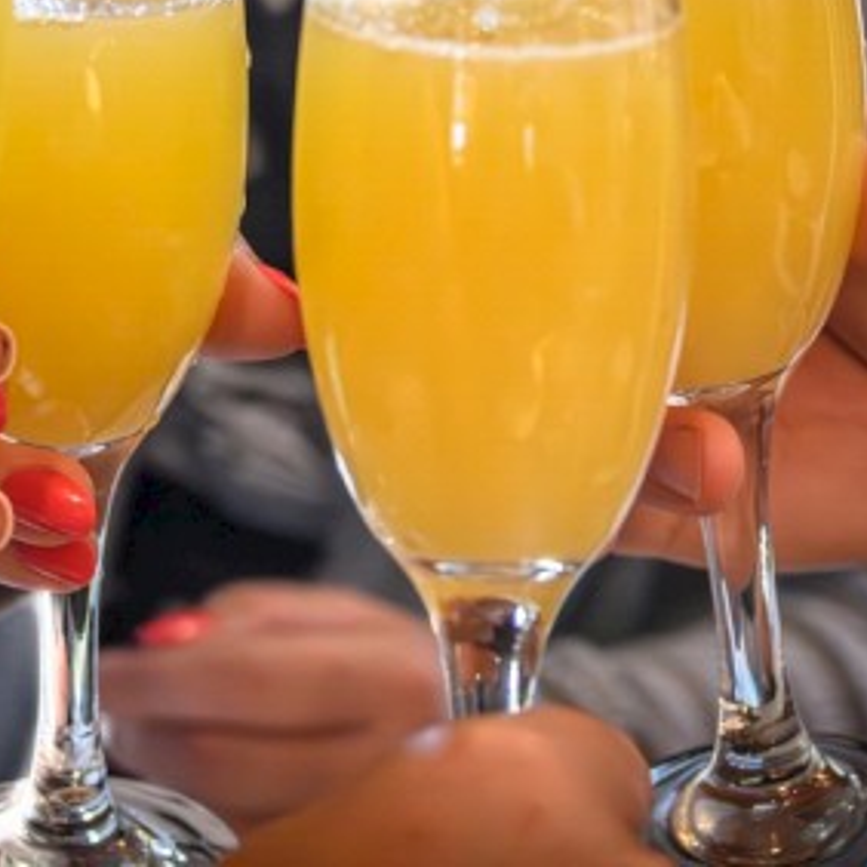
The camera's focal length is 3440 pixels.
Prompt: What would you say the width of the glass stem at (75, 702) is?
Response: 0.009 metres

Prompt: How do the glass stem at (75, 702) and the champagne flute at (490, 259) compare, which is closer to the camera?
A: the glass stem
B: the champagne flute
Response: B

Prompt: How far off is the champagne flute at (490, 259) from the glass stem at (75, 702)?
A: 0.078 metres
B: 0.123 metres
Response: B

